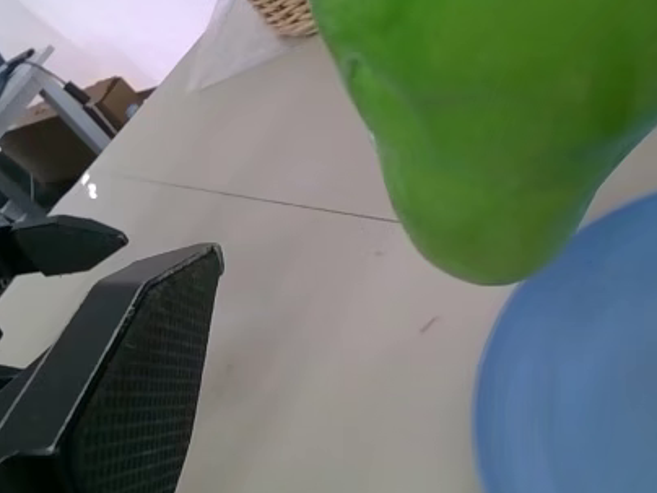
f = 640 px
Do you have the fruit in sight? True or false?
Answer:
true
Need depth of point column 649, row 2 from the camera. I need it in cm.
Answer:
7.2 centimetres
